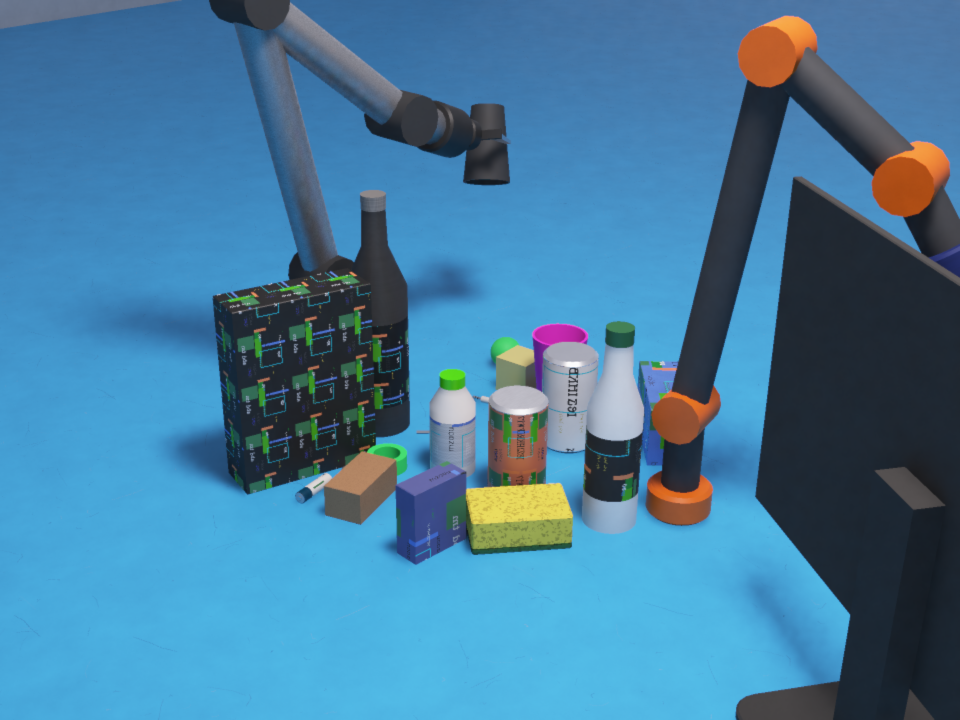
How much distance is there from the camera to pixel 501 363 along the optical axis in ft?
5.343

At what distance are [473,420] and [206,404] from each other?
39.3 centimetres

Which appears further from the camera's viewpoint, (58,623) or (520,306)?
(520,306)

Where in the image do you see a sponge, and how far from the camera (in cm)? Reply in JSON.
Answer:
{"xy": [518, 519], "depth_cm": 129.0}

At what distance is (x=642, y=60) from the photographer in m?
3.570

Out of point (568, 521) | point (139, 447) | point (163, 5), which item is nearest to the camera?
point (568, 521)

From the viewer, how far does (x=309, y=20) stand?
1399 millimetres

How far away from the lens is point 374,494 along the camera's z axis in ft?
4.485

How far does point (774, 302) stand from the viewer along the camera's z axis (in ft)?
6.338

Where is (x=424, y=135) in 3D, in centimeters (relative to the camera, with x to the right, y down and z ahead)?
(-6.8, -27.3, 150.8)

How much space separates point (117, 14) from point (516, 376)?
310.3cm

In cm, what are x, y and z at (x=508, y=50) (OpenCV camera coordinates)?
(8.5, -92.1, 368.6)

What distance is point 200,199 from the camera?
2378 millimetres

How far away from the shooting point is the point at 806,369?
41.78 inches

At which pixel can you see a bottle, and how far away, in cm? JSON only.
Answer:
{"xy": [453, 422], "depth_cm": 140.7}

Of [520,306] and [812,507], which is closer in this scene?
[812,507]

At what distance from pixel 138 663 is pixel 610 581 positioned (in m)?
0.466

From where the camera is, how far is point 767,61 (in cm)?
111.5

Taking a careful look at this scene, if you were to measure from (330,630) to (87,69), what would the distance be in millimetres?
2637
